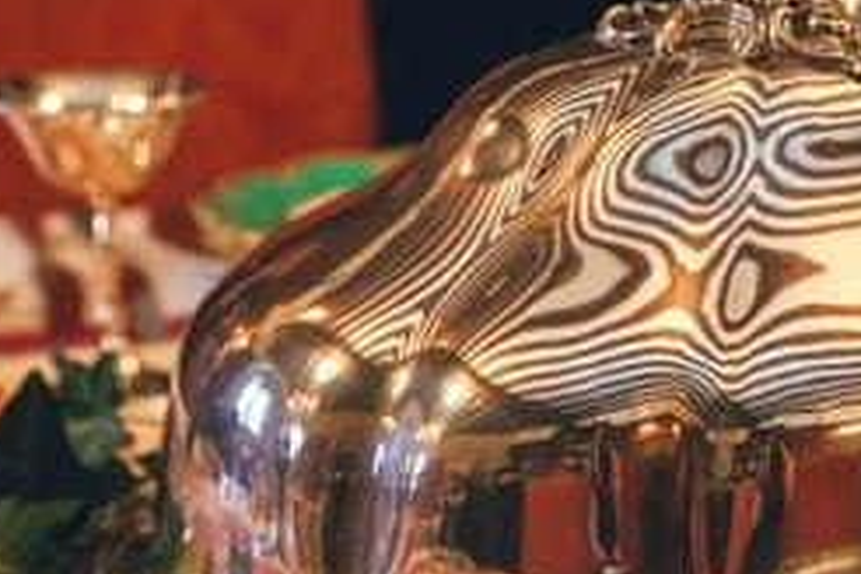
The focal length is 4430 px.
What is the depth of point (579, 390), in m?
1.222
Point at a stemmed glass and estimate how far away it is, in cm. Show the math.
Location: (99, 159)
Endpoints: (89, 71), (127, 383)
Size in the image = √((127 − 89)² + (383 − 71)²) = 314 px
Actual size ≈ 12.8 cm
Distance from the camera = focal length × actual size / size in the image = 4430 × 12.8 / 314 = 180.6 cm
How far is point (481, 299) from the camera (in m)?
1.257
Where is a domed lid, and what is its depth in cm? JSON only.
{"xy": [796, 362], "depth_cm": 121.9}
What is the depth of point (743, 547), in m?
1.204
